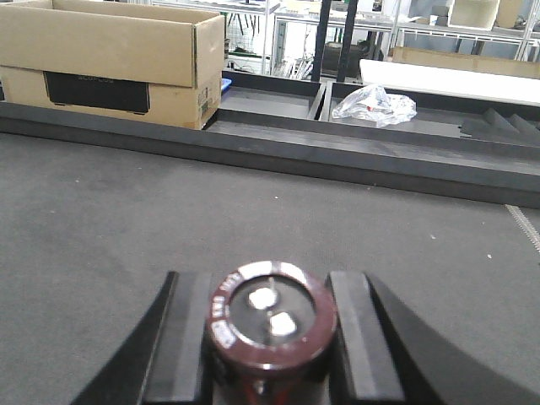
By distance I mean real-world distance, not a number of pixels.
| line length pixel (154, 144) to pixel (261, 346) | 0.93 m |
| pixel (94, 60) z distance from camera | 0.92 m |
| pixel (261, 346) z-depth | 0.09 m |
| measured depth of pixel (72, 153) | 0.95 m |
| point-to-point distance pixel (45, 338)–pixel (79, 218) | 0.27 m |
